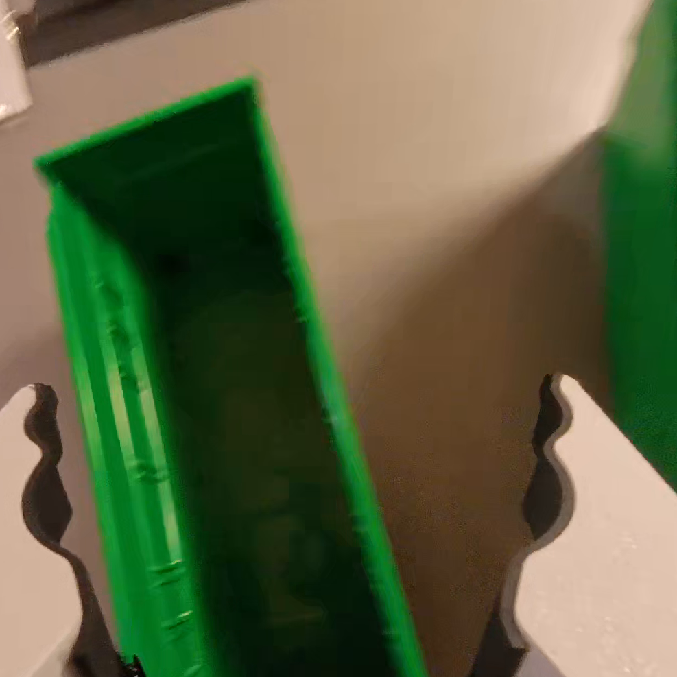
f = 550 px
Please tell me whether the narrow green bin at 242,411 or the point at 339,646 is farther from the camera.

The narrow green bin at 242,411.

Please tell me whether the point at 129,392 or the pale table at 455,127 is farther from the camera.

The pale table at 455,127.

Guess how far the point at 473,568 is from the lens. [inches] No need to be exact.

11 in.

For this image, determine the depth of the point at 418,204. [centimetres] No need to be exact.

34 cm.

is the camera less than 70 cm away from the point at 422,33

Yep.

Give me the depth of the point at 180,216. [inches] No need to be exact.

12 in.

